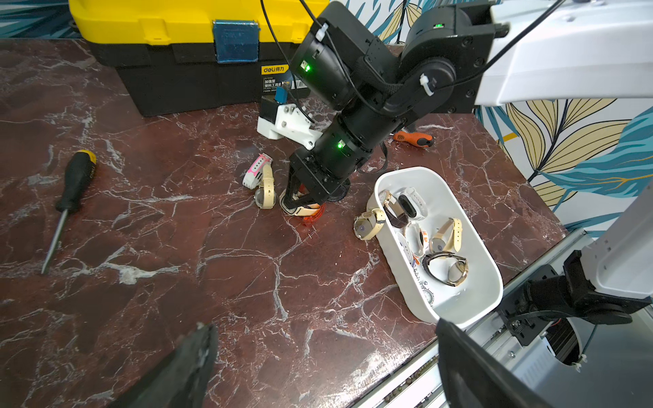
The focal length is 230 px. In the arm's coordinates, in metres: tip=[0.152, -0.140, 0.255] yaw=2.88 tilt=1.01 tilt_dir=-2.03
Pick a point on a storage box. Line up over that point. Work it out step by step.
Storage box: at (473, 296)
Spot straight below the gripper: (269, 336)
Error right in the image ~ 0.333 m
Error up in the image ~ 0.056 m
Image right, in the arm's axes = (cos(yaw), sin(yaw)) = (cos(2.88), sin(2.88)) = (-0.966, 0.259)
Image up, in the arm's axes = (-sin(yaw), cos(yaw)) = (-0.259, -0.966)
Move = error right * image right + error up * image up = 0.333 * (-0.966, 0.259) + 0.056 * (-0.259, -0.966) = (-0.336, 0.032) m
Goal = tip + move = (0.152, -0.140) + (-0.336, 0.032) = (-0.184, -0.108) m
Distance to move = sqrt((-0.336)**2 + 0.032**2) = 0.338 m
Already lined up (within 0.02 m)? 0.338 >= 0.02, so no
